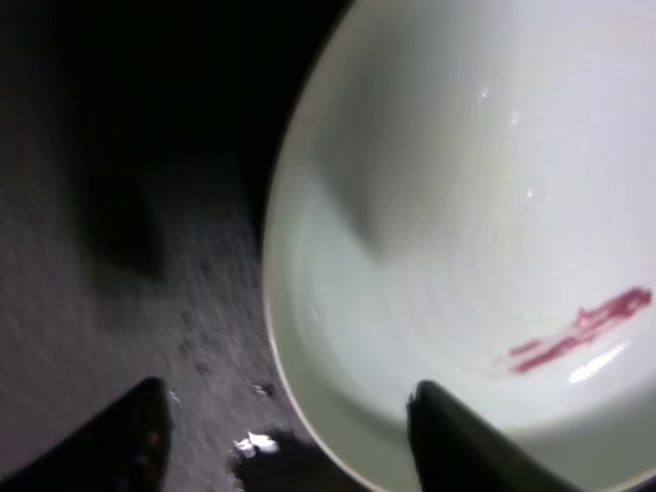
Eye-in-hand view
> In this picture, how far from the camera is the spot at 293,320?
It's roughly 12.0 cm from the lens.
> Which is further off, the spot at 56,53 or the spot at 66,339?
The spot at 66,339, by depth.
> The spot at 11,33 is less than 4 cm from camera, true? (Y/N)
N
> camera distance: the spot at 347,414 less than the spot at 315,53? (Y/N)
N
> Measure the spot at 19,204 to the spot at 66,339, straight line.
Around 3.8 cm, point to point.
